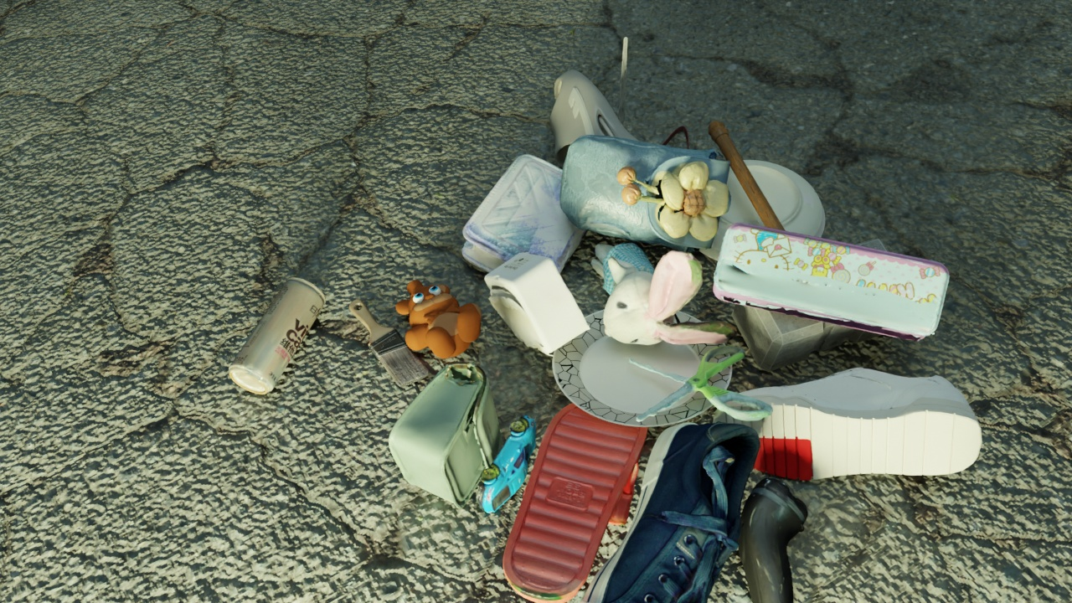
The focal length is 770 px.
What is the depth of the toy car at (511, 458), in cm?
76.9
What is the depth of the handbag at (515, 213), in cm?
95.6
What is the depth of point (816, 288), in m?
0.728
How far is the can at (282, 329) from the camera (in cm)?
89.3
